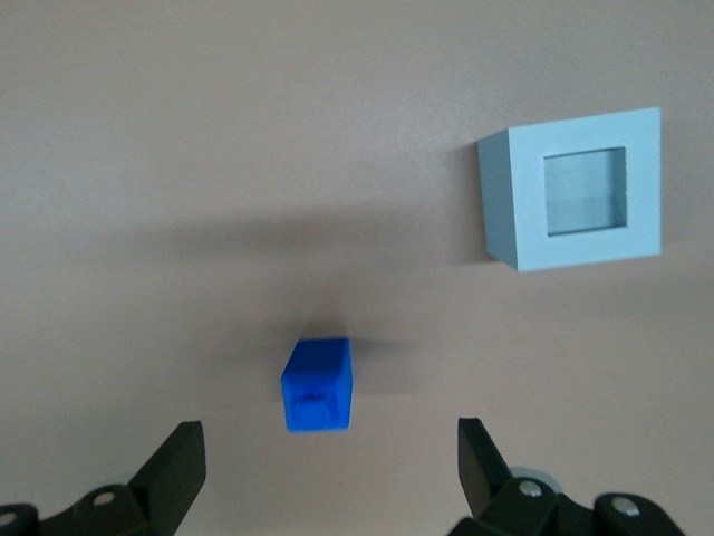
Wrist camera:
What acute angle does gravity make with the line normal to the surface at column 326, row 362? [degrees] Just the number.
90
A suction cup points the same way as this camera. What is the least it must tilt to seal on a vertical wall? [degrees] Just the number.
79
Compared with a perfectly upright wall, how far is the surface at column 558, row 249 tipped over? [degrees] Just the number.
89
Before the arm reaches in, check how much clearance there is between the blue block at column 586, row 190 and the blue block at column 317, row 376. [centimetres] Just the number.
13
